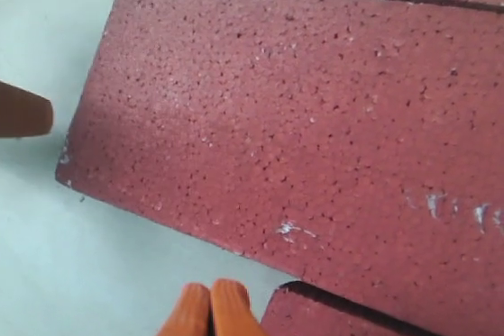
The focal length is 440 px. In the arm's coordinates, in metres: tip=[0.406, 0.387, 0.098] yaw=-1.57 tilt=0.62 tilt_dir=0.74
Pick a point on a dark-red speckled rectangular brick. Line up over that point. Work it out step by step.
Dark-red speckled rectangular brick: at (318, 139)
Where the gripper would land: (278, 290)
Offset right in the image ~ 0.017 m
Offset up in the image ~ 0.060 m
Image right, in the arm's axes = (cos(yaw), sin(yaw)) = (cos(-1.57), sin(-1.57)) = (0.001, -1.000)
Image up, in the arm's axes = (-sin(yaw), cos(yaw)) = (1.000, 0.001)
Move = offset right * image right + offset up * image up = 0.017 * (0.001, -1.000) + 0.060 * (1.000, 0.001) = (0.060, -0.017) m
New position = tip + move = (0.406, 0.387) + (0.060, -0.017) = (0.466, 0.370) m
Length of the move = sqrt(0.060**2 + (-0.017)**2) = 0.062 m
Lined up to begin with (within 0.02 m)? 0.062 >= 0.02, so no
